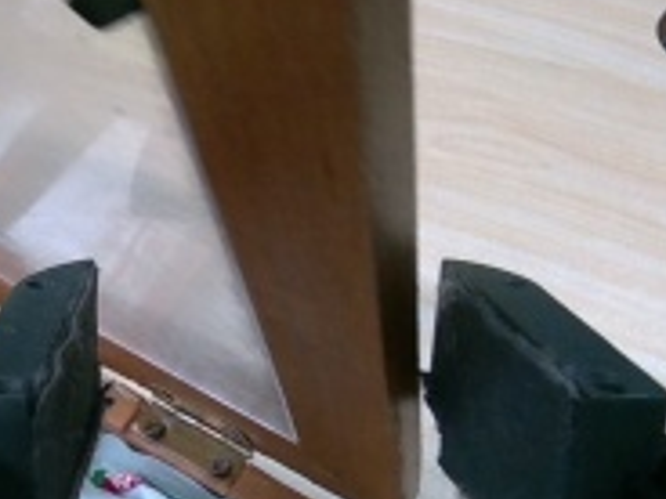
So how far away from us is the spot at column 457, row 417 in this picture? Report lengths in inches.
3.7 inches
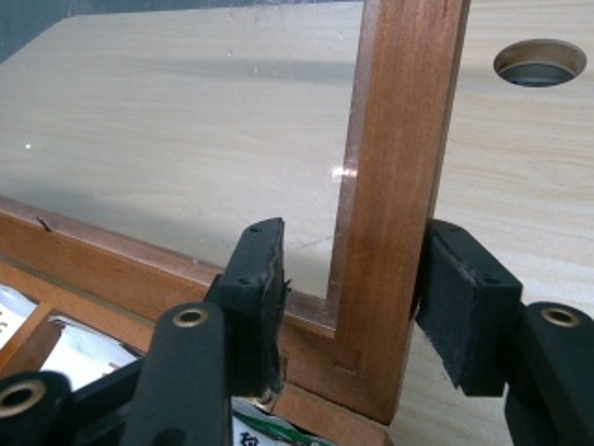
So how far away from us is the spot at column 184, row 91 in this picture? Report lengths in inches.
12.8 inches
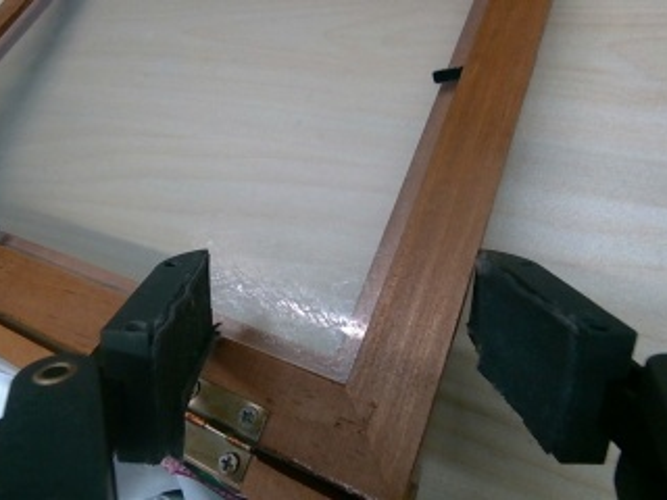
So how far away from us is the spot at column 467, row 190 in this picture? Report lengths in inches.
4.4 inches
